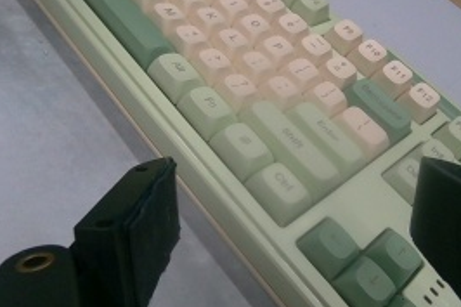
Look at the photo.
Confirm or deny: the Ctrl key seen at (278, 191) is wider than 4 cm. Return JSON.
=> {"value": false}
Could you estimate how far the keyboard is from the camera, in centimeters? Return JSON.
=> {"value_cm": 17.1}
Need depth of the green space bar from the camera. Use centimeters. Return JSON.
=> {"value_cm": 17.2}
